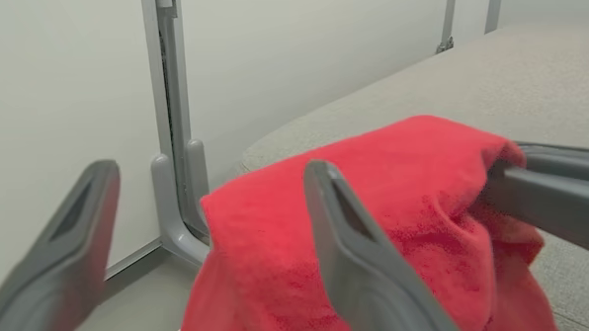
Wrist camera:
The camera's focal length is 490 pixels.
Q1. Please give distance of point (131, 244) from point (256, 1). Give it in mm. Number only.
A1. 501

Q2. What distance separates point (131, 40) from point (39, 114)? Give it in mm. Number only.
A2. 180

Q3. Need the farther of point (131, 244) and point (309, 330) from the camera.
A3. point (131, 244)

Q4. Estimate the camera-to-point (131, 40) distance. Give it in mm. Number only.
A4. 701

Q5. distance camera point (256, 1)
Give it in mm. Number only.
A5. 889

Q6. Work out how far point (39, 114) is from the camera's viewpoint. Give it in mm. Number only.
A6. 618

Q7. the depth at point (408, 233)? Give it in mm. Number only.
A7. 135

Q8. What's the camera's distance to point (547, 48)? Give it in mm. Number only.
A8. 872

